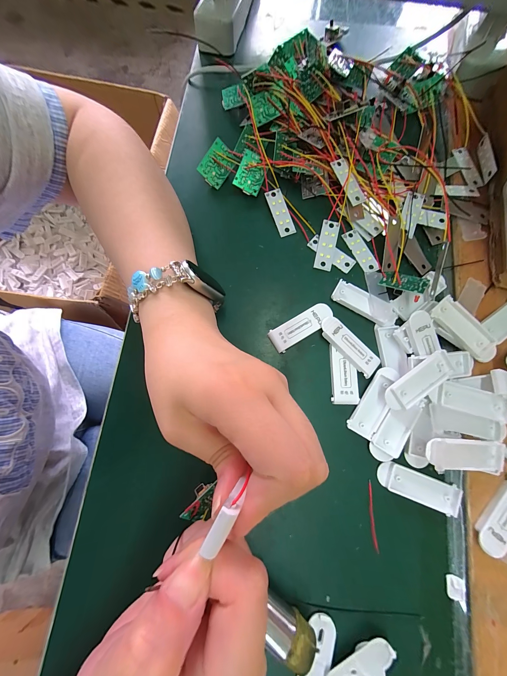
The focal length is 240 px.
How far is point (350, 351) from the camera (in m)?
0.191
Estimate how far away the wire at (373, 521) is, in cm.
17.4
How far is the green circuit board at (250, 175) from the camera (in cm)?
22.6
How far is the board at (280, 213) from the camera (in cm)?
22.5
